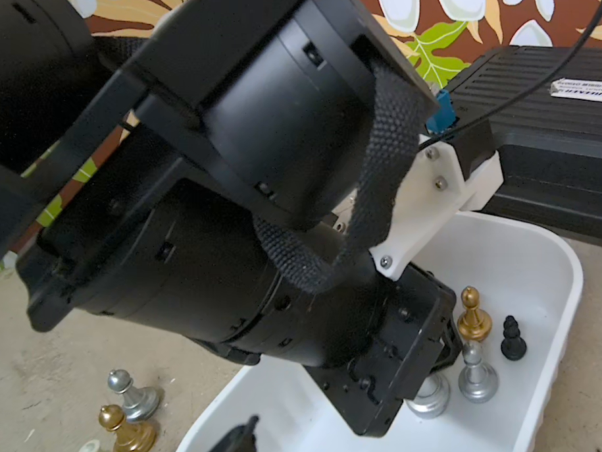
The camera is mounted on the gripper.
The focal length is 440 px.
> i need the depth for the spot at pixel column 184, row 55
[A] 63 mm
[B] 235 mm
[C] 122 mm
[C]
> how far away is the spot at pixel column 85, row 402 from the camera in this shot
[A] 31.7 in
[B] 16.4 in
[B]
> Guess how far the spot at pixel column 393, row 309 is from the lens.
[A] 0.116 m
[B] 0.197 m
[B]
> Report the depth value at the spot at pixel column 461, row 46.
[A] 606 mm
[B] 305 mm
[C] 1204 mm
[A]
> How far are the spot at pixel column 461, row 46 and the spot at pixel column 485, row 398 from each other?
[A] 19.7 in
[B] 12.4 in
[A]
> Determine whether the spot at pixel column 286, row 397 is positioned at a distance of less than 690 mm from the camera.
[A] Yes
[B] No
[A]
